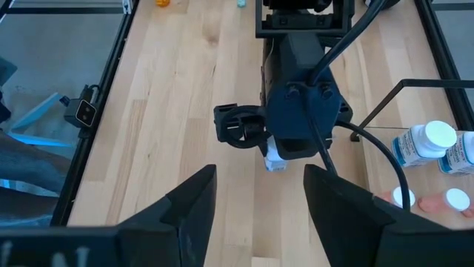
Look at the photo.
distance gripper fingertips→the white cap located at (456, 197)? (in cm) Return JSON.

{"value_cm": 34.2}

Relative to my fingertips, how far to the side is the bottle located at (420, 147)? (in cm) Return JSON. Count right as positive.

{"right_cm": 25.0}

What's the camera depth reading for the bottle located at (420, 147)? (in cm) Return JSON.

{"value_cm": 33.6}

